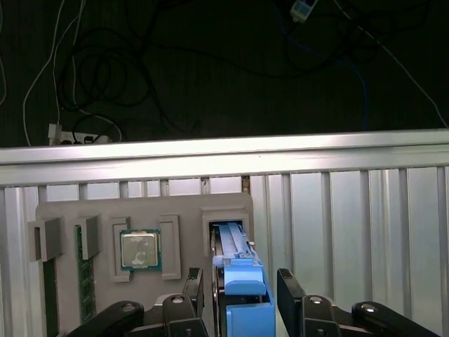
Q: How far apart are the grey holder tray at x=70, y=210 and the processor chip at x=140, y=250 in real space, point to point? Report lengths in m.
A: approx. 0.078 m
Q: Which one is more distant from the lens: the disk at x=231, y=242 or the ribbed aluminium bench at x=351, y=232?
A: the ribbed aluminium bench
Q: Determine the physical width of the processor chip at x=140, y=250. Report lengths in m.
A: approx. 0.036 m
Q: Report the point-to-point distance between the ribbed aluminium bench at x=351, y=232 and the disk at x=231, y=242. Report lengths in m.
A: approx. 0.157 m
Q: How far away from the viewer does the processor chip at x=140, y=250 sit? Report lengths in m.
A: approx. 0.251 m
Q: Tell me how far into the scene the grey holder tray at x=70, y=210 sits, measured from the camera. Report lengths in m.
A: approx. 0.261 m
